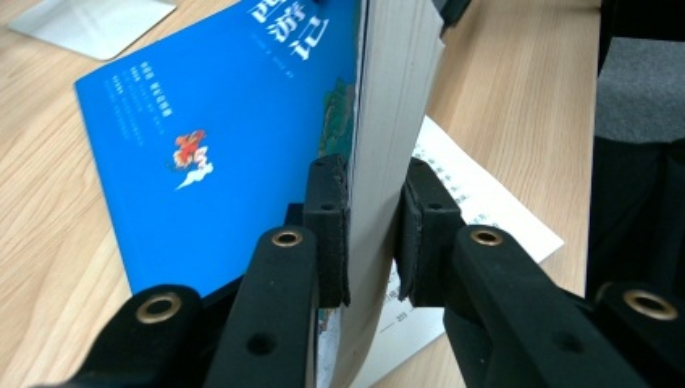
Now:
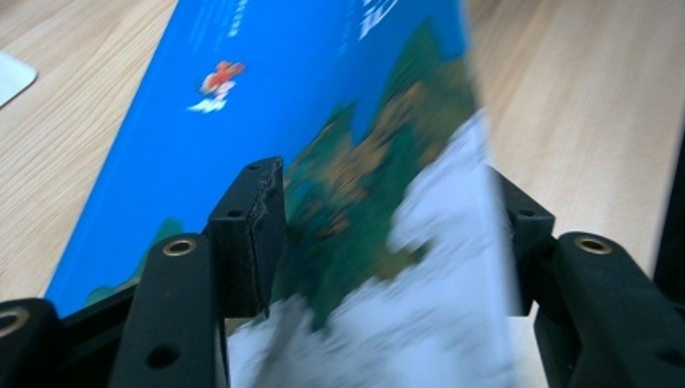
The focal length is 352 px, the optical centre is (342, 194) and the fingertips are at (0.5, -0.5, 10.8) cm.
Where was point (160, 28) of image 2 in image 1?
[71, 133]
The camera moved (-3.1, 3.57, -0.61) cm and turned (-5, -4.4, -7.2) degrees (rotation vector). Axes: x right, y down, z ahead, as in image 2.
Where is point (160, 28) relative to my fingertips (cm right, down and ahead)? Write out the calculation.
Match in image 1: (71, 133)
Lens distortion: small
Without the rotation = (71, 133) rotated by (5, 4.4, 7.2) degrees = (117, 74)
Shift in y = 74 - 28 = 46 px
Pixels from centre = 74 - 194 = -120 px
Depth = (focal length × move down - pixels from centre × move ahead) / shift = (352 × 3.57 - (-120) × (-0.61)) / 46 = (1256.64 - 73.2) / 46 = 1183.44 / 46 = 25.7 cm
Right of the camera ≈ -13.4 cm
Down from the camera ≈ -12.3 cm
From the fingertips = (right, down, depth) - fingertips = (-13.4, -12.3, 25.7) - (0.5, -0.5, 10.8) = (-13.9, -11.8, 14.9) cm
Between the fingers? no
